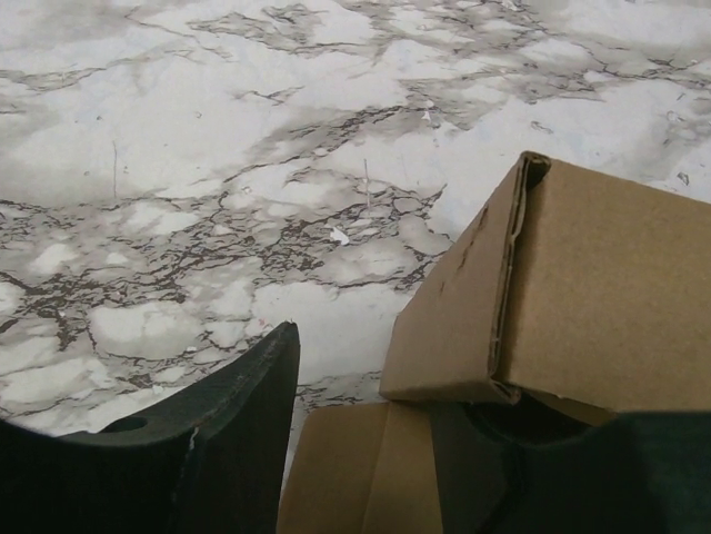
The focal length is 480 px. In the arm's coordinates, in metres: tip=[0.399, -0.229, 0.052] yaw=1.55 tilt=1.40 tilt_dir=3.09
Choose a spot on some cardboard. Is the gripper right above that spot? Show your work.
Cardboard: pixel (616, 297)
Where the gripper would land: (349, 371)
Offset right in the picture ≈ 0.023 m
Offset up in the picture ≈ -0.032 m, after correcting for the viewing angle (in raw pixels, the point is above the landing spot)
Picture right, in the arm's axes = (cos(yaw), sin(yaw)) = (cos(1.55), sin(1.55)) = (0.021, 1.000)
Picture up, in the arm's axes = (-sin(yaw), cos(yaw)) = (-1.000, 0.021)
Move = offset right · picture right + offset up · picture up = 0.023 · (0.021, 1.000) + (-0.032) · (-1.000, 0.021) = (0.032, 0.022) m
Target = tip + move = (0.399, -0.229) + (0.032, 0.022) = (0.431, -0.207) m
Distance to move = √(0.032² + 0.022²) = 0.039 m
Lined up (within 0.02 m)? 0.039 ≥ 0.02, so no
